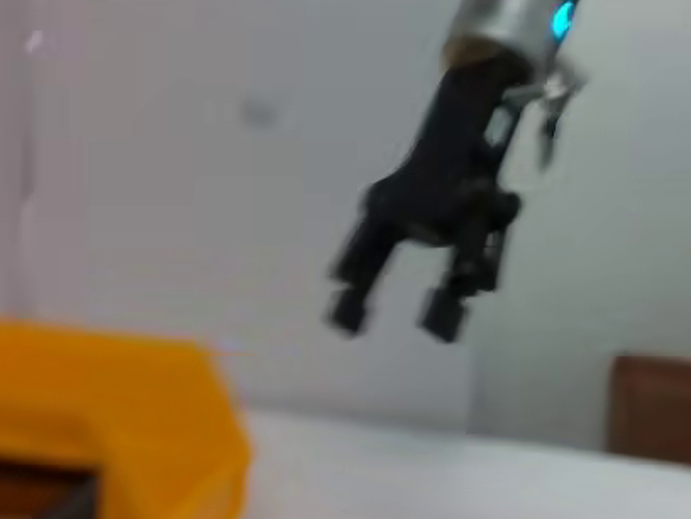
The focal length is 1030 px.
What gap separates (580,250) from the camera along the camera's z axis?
2.77 meters

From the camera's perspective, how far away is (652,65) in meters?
2.67

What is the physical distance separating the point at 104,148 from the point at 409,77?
0.27m

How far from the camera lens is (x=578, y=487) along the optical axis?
75.6 cm

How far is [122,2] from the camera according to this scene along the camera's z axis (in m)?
0.89

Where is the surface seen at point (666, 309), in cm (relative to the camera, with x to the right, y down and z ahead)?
(86.8, 13.6, 276.5)

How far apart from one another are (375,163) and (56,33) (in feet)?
0.97

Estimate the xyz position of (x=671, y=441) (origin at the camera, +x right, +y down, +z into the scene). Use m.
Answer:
(0.774, 0.433, 2.441)

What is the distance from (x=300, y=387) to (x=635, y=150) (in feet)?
6.61

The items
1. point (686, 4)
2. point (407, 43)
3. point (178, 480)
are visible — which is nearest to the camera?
point (178, 480)

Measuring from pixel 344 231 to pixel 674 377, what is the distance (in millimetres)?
2021

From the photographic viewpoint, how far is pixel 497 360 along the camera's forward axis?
285.2 cm

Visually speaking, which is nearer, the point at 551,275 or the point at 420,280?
the point at 420,280

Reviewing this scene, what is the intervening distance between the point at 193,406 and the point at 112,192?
37.2 centimetres

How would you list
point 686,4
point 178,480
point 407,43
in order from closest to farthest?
point 178,480 → point 407,43 → point 686,4

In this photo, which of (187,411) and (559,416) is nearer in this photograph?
(187,411)

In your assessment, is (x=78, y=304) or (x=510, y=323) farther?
(x=510, y=323)

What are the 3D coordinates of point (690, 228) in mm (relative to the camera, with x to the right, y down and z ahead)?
(923, -84, 2729)

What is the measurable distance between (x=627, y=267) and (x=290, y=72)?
2059 mm

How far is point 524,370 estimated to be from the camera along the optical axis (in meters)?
2.84

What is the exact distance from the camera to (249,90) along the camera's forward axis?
2.911 ft

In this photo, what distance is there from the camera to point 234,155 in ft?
2.94

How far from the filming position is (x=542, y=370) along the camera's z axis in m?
2.84
